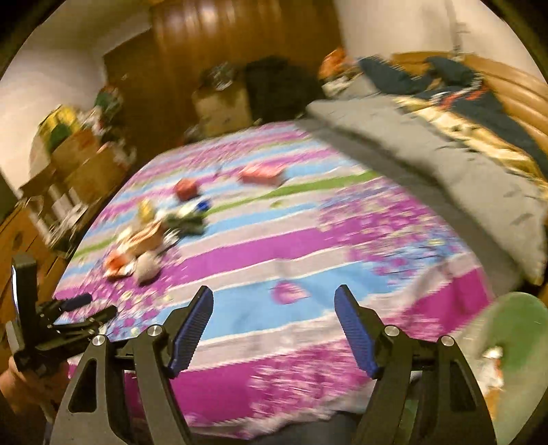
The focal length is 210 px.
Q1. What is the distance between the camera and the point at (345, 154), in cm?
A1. About 67.0 cm.

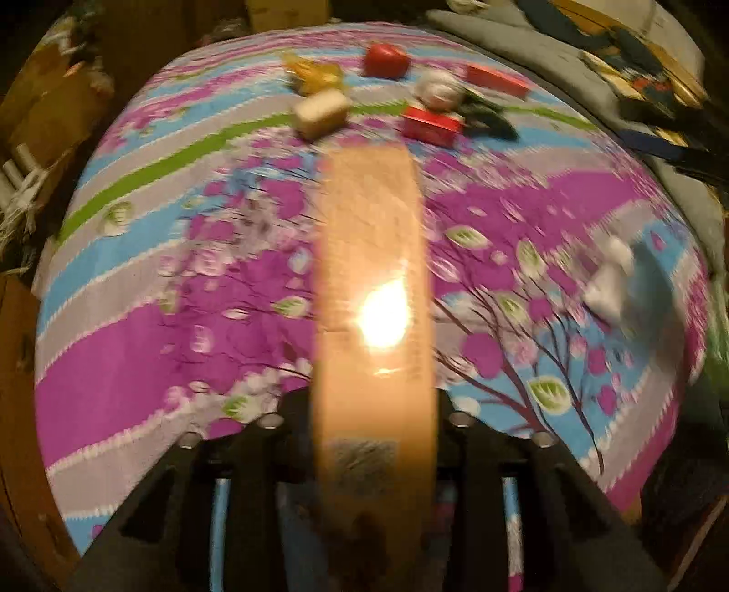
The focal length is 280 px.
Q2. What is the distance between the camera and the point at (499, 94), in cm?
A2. About 35.5 cm.

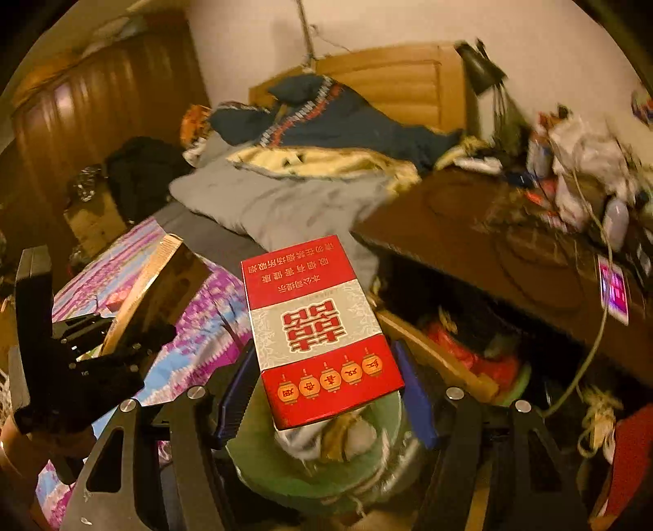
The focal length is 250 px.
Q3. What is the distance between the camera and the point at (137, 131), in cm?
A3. About 145.0 cm.

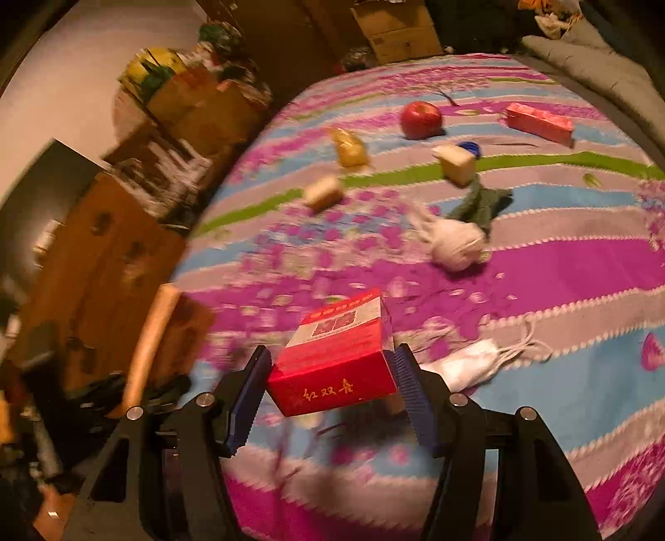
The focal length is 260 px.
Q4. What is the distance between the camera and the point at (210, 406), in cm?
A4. About 6.9 cm.

